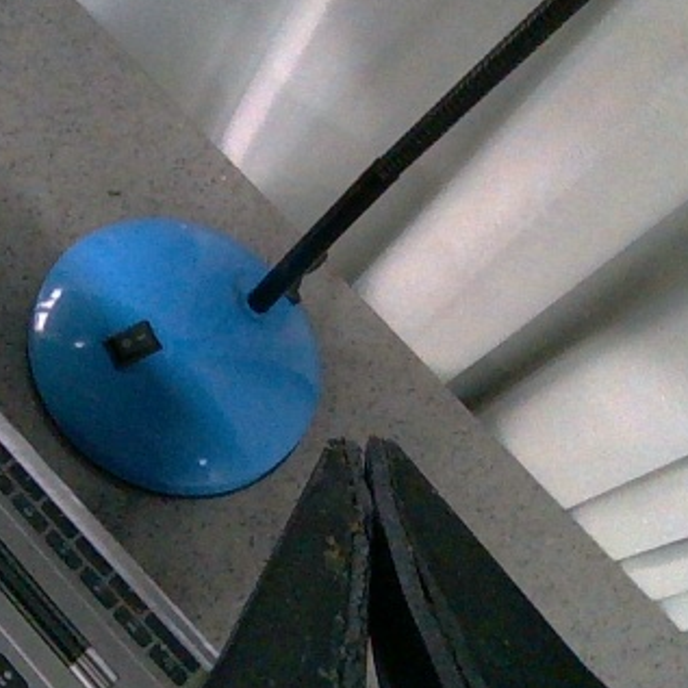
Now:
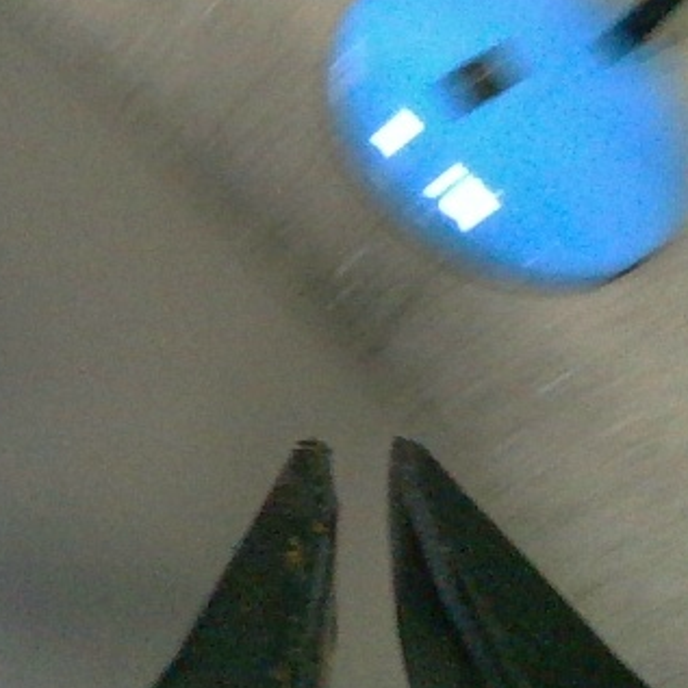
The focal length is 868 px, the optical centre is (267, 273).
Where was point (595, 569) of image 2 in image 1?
out of view
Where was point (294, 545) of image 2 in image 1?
on the gripper
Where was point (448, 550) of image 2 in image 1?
on the gripper
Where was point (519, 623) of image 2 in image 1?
on the gripper
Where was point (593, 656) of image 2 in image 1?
on the gripper
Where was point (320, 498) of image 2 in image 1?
on the gripper
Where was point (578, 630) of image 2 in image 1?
on the gripper
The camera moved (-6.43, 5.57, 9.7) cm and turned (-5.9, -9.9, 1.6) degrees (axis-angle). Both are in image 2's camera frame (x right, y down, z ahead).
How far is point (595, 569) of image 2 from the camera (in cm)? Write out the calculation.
In image 1: out of view, so can't triangulate
Depth by eye ≈ 24.1 cm
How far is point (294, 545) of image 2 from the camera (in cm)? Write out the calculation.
In image 1: it moves with the camera, so can't triangulate
Depth by eye ≈ 7.8 cm
